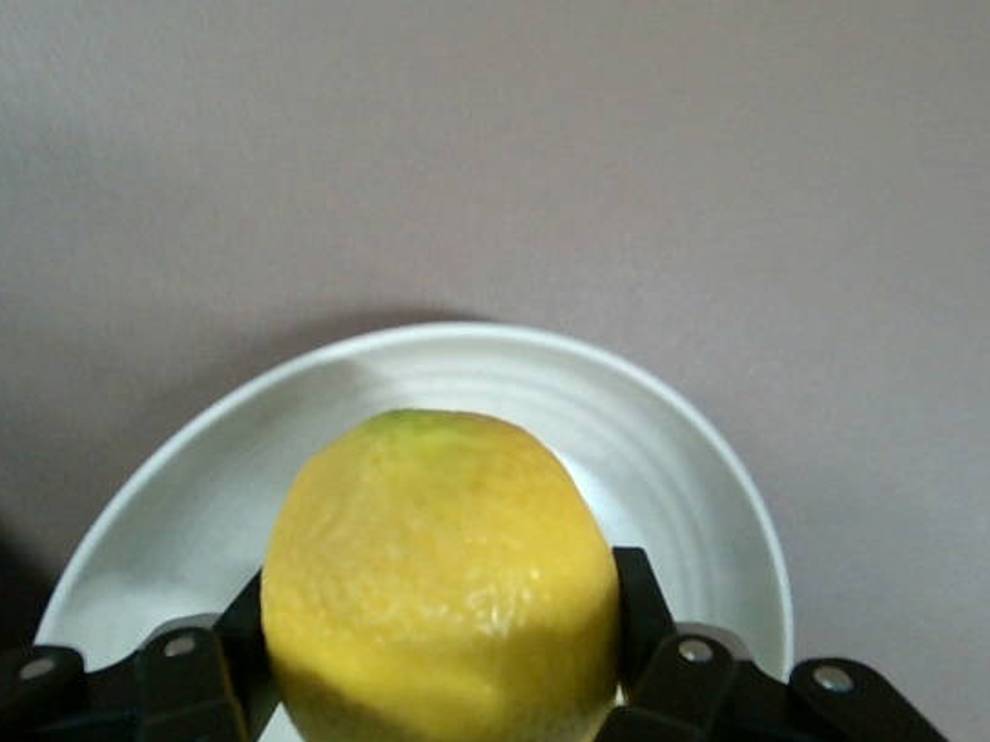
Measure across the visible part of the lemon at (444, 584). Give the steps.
Actual span ≈ 6.4 cm
Opposite edges: (263, 584), (617, 584)
Apparent span = 617 − 263 = 354 px
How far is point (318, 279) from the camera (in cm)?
18.5
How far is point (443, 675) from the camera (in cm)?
11.1
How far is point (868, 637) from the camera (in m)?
0.241
